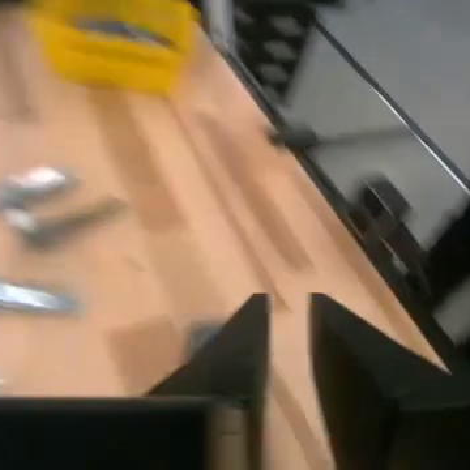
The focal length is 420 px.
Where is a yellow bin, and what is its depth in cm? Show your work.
Pixel: (98, 56)
Opposite edges: (43, 47), (192, 47)
Apparent size = 192 - 43 = 149 px
Physical size ~ 14.1 cm
Distance = focal length * physical size / apparent size = 420 * 14.1 / 149 = 39.7 cm
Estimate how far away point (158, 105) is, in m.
0.442
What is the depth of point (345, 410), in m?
0.077
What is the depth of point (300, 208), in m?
0.403
